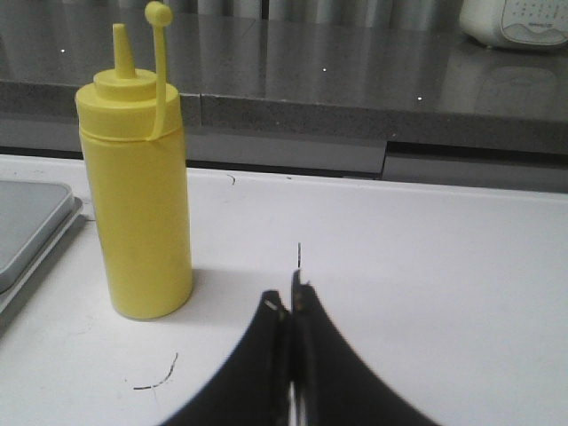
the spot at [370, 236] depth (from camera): 44 centimetres
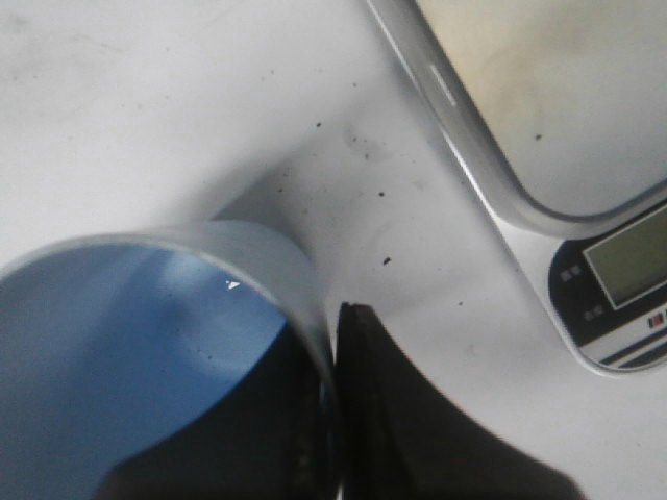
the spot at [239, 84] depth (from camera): 16 centimetres
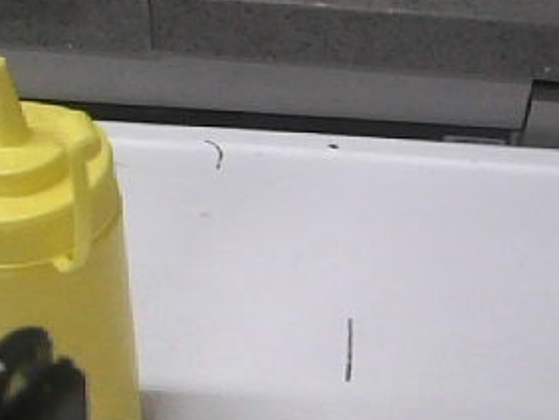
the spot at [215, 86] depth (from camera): 58 centimetres
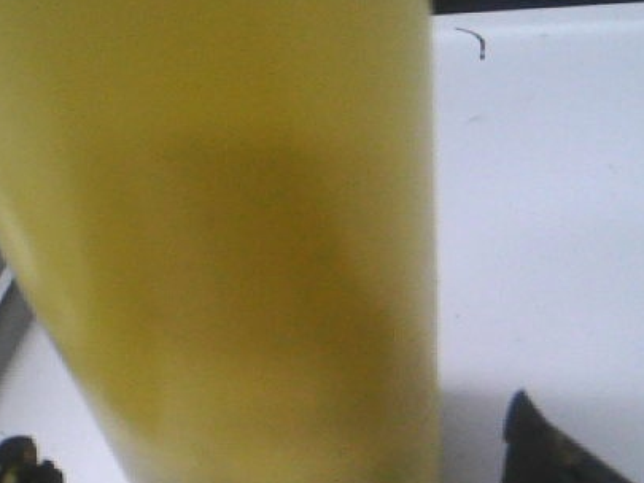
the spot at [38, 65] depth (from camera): 7 centimetres
